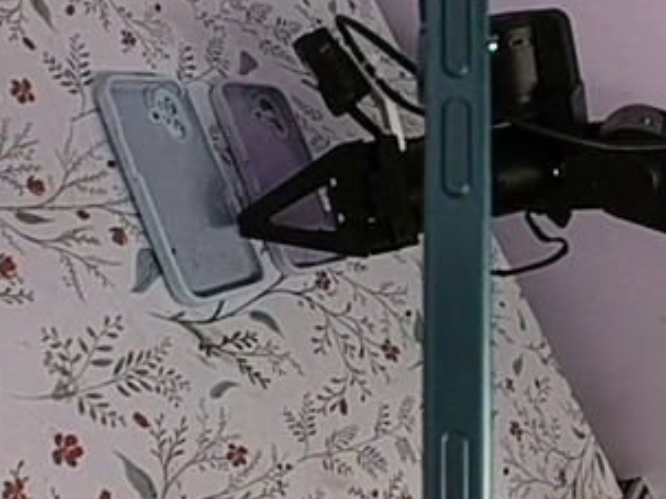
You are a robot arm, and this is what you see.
(1) Distance from camera to the point at (x=497, y=106) minus distance to the point at (x=484, y=394): what is it?
Solution: 0.345 metres
(2) Distance from camera to the point at (x=251, y=38) minus distance to the point at (x=172, y=273): what is it?
Solution: 0.167 metres
(3) Distance from camera to the point at (x=146, y=429) minus distance to the phone near (x=456, y=220): what is it?
Solution: 0.290 metres
(4) Find the depth of the point at (x=328, y=491).
Solution: 0.443 metres
(5) I'd like the distance from the camera to the point at (x=473, y=416).
Solution: 0.079 metres
